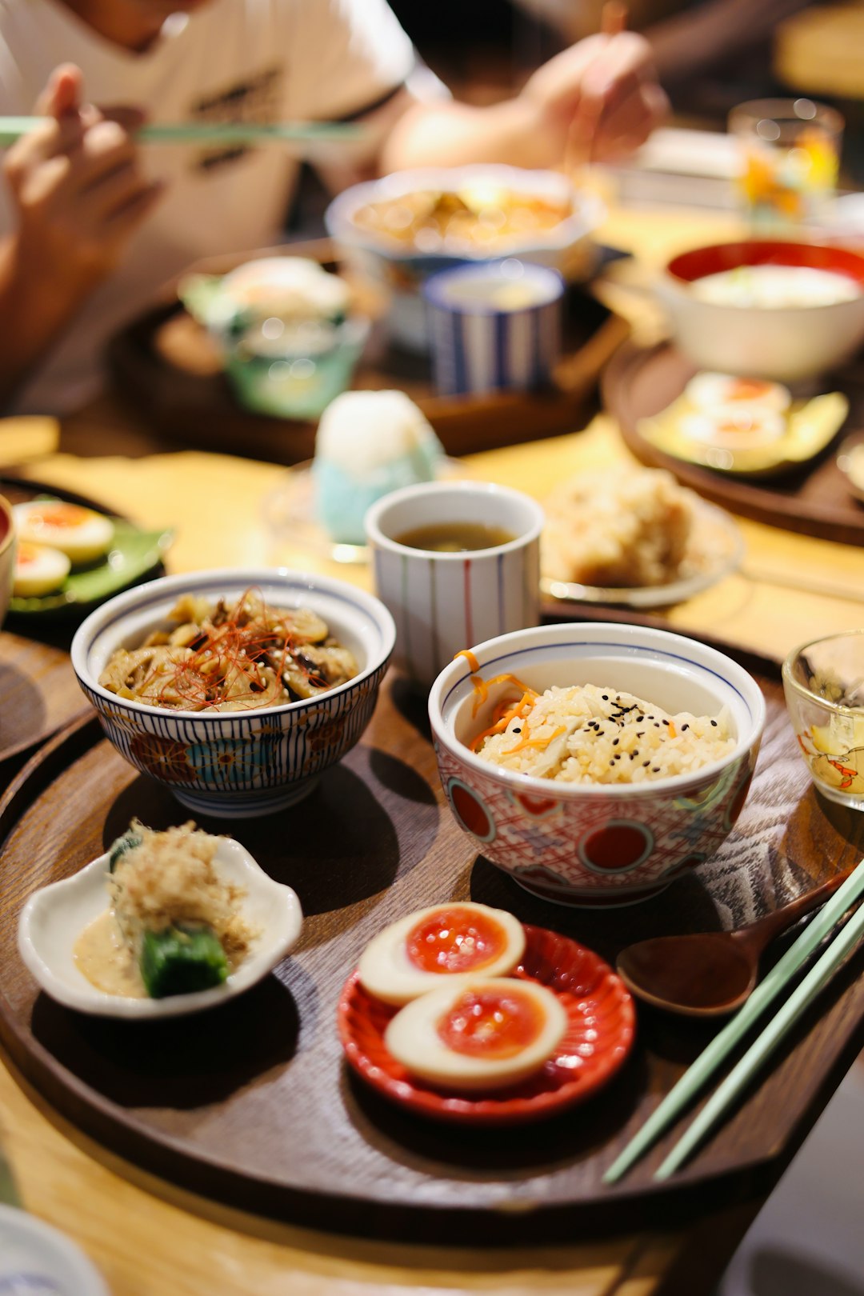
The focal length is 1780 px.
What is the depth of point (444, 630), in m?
0.791
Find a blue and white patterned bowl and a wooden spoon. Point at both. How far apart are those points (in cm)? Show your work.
Blue and white patterned bowl: at (598, 814), depth ~ 61.9 cm
Wooden spoon: at (710, 961), depth ~ 62.3 cm
Gap across the image ~ 6.5 cm
Depth gap = 62.3 - 61.9 = 0.4 cm
Straight-line distance = sqrt(gap across the image**2 + depth gap**2) = sqrt(6.5**2 + 0.4**2) = 6.5 cm
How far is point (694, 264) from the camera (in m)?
1.187
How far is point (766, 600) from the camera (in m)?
0.902
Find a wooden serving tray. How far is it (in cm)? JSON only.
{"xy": [459, 422], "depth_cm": 110.0}
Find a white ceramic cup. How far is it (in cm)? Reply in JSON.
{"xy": [454, 579], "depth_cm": 77.7}
